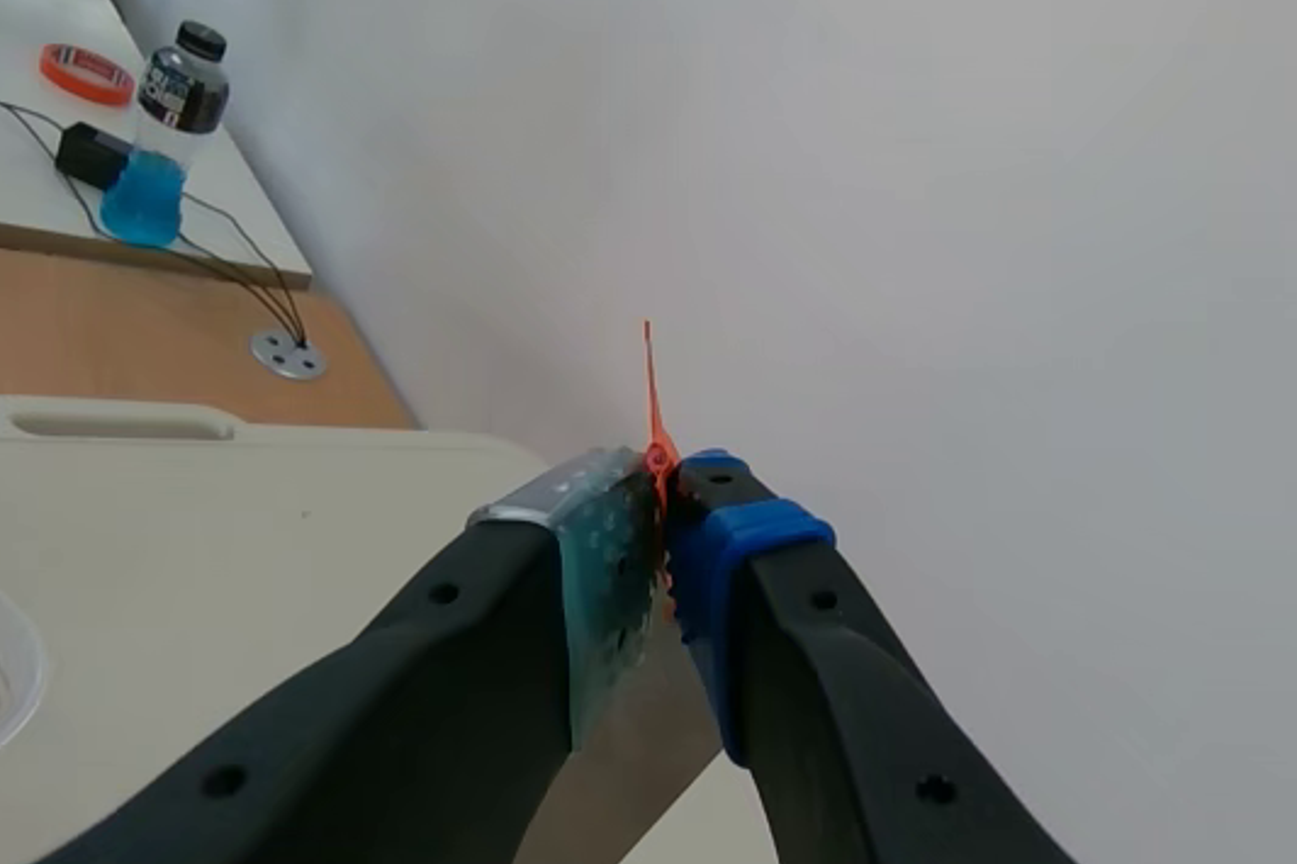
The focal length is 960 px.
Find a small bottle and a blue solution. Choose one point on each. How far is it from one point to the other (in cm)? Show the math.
Small bottle: at (186, 88), depth ~ 86.2 cm
Blue solution: at (142, 205), depth ~ 93.0 cm
Gap across the image ~ 12.2 cm
Depth gap = 93.0 - 86.2 = 6.8 cm
Straight-line distance = sqrt(gap across the image**2 + depth gap**2) = sqrt(12.2**2 + 6.8**2) = 14.0 cm
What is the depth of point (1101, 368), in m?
0.58
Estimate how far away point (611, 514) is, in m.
0.12
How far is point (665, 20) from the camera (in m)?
0.78
